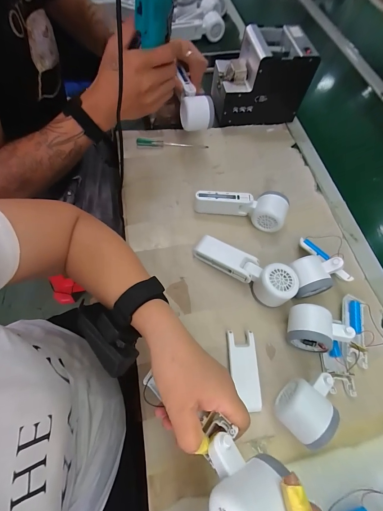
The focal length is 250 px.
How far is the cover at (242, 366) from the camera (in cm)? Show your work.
Endpoints: (246, 332), (256, 412)
Physical span ≈ 11.3 cm
Apparent span = √((256 − 246)² + (412 − 332)²) = 81 px
Depth = focal length × physical span / apparent span = 250 × 11.3 / 81 = 34.9 cm
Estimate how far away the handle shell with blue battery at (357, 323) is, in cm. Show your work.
Endpoints: (349, 294), (353, 364)
Physical span ≈ 10.8 cm
Apparent span = √((353 − 349)² + (364 − 294)²) = 70 px
Depth = focal length × physical span / apparent span = 250 × 10.8 / 70 = 38.6 cm
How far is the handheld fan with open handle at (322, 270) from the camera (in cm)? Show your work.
Endpoints: (298, 277), (353, 278)
Physical span ≈ 9.0 cm
Apparent span = √((353 − 298)² + (278 − 277)²) = 55 px
Depth = focal length × physical span / apparent span = 250 × 9.0 / 55 = 40.9 cm
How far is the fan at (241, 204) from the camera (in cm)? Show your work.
Endpoints: (194, 210), (287, 212)
Physical span ≈ 16.7 cm
Apparent span = √((287 − 194)² + (212 − 210)²) = 93 px
Depth = focal length × physical span / apparent span = 250 × 16.7 / 93 = 44.9 cm
